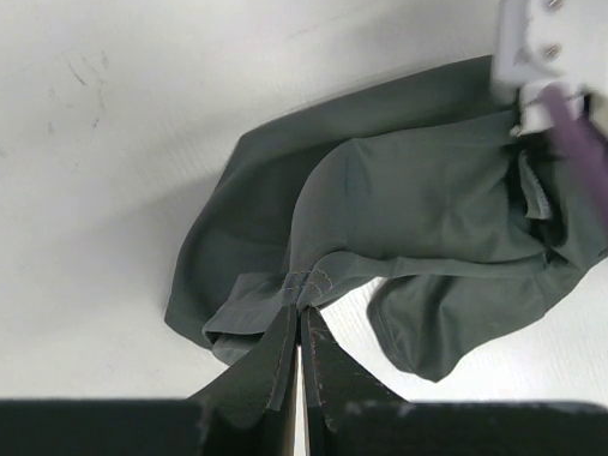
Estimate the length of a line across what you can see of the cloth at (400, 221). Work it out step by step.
Real size: about 28.2 cm
Edges: (200, 344), (520, 148)
Size in the image = sqrt((520 - 200)^2 + (344 - 148)^2) = 375 px
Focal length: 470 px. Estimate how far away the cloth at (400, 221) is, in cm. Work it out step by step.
Depth = focal length * real size / size in the image = 470 * 28.2 / 375 = 35.3 cm
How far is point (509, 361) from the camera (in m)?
0.41
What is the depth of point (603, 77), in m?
0.18
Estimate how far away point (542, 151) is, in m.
0.34
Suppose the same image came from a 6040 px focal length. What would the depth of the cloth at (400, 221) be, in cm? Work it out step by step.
Depth = focal length * real size / size in the image = 6040 * 28.2 / 375 = 454.2 cm
